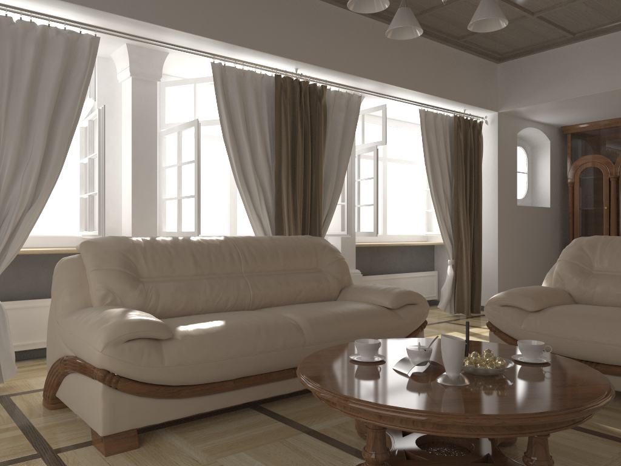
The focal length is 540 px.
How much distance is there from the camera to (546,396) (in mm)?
1723

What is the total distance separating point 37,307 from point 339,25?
3283mm

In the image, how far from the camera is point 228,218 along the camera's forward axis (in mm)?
5100

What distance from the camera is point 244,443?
234 cm

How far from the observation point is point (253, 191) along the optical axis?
14.0ft

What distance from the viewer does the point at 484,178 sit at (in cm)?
630

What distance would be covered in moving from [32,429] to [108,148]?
239cm

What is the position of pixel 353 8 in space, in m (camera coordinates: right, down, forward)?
(0.17, -0.90, 2.16)

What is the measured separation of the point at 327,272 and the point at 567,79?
12.0 feet

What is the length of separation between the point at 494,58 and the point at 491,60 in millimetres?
53

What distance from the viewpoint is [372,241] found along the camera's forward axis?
6.31m

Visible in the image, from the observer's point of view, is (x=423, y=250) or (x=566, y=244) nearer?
(x=423, y=250)

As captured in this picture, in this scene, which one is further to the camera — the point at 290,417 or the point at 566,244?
the point at 566,244

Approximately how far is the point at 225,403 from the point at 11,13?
2776 mm

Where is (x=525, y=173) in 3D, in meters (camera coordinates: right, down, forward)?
(2.80, -0.77, 7.00)

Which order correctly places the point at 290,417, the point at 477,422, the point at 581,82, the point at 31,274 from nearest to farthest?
1. the point at 477,422
2. the point at 290,417
3. the point at 31,274
4. the point at 581,82

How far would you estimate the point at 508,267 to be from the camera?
6308 millimetres

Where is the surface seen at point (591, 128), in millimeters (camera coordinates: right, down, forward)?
(3511, -1307, 6717)

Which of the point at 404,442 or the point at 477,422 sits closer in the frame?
the point at 477,422

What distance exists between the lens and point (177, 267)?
3.05 metres

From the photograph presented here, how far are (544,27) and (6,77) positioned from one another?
4.64m

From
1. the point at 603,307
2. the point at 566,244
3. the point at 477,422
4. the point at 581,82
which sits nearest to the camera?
the point at 477,422

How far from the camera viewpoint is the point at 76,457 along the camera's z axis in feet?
7.20
